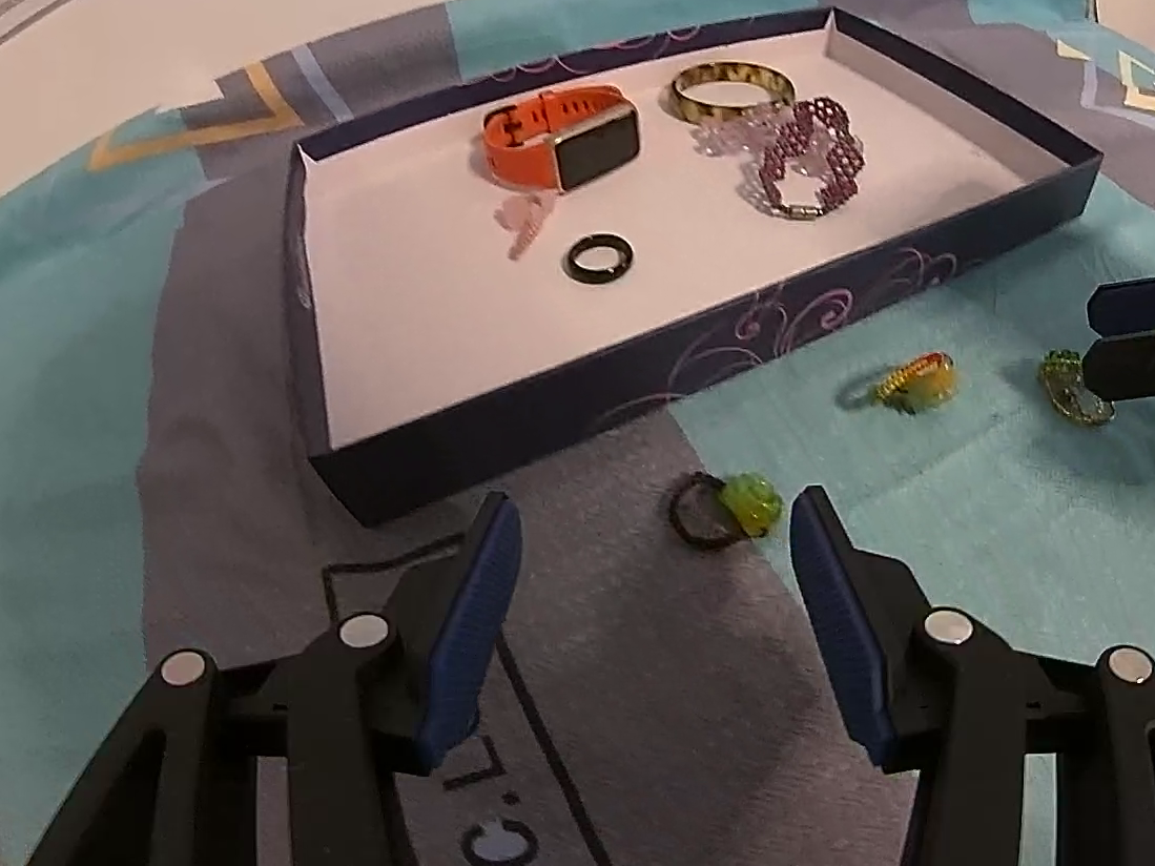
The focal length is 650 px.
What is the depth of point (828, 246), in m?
0.220
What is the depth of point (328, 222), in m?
0.245
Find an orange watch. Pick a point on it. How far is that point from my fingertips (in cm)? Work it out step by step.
Where the fingertips would meet: pixel (651, 509), depth: about 13.1 cm
Orange watch: pixel (556, 139), depth: about 23.1 cm
Ahead = object depth - fingertip depth = 23.1 - 13.1 = 10.0 cm
Right of the fingertips: about -3.6 cm
Down from the fingertips: about -11.0 cm
Straight-line distance = sqrt(ahead^2 + right^2 + down^2) = sqrt(10.0^2 + (-3.6)^2 + (-11.0)^2) = 15.3 cm
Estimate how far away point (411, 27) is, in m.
0.320
